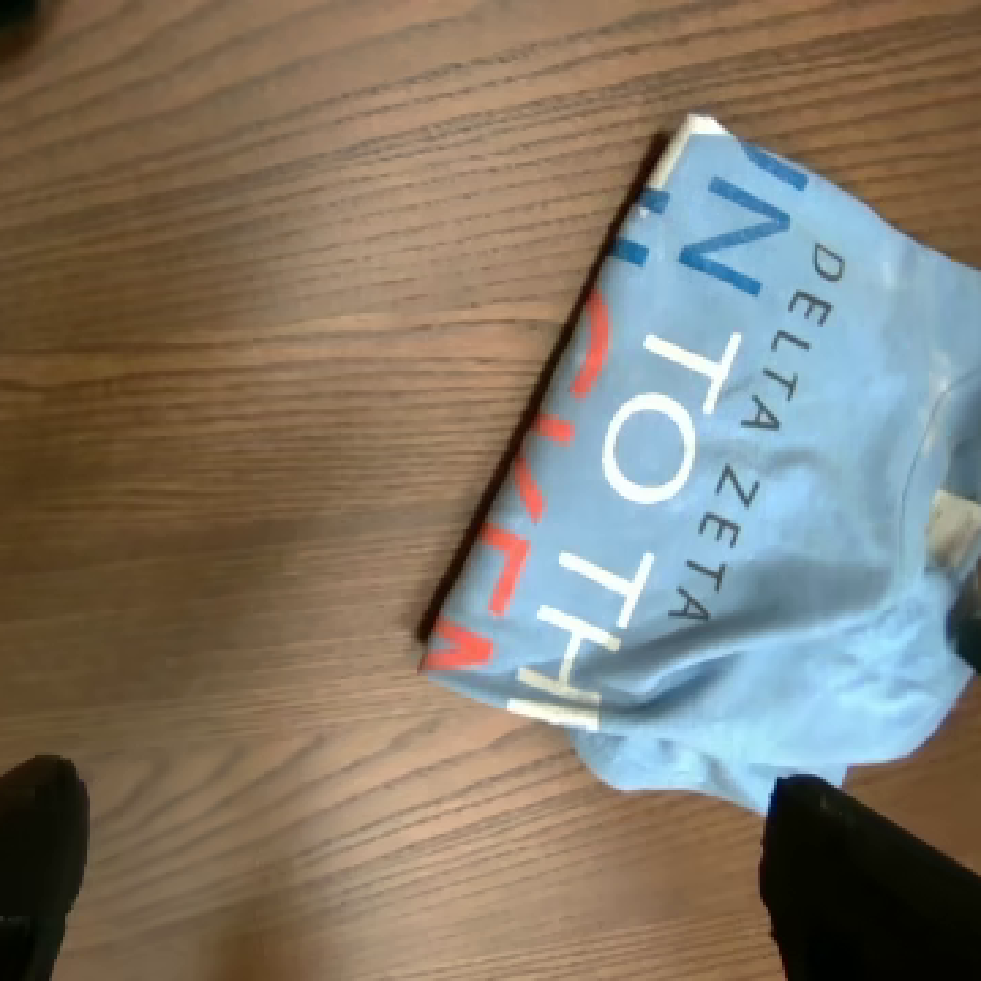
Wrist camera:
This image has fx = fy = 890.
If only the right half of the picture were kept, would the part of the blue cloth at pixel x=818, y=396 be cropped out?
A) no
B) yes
A) no
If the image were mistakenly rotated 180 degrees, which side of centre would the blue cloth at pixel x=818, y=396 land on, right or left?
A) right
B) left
B) left
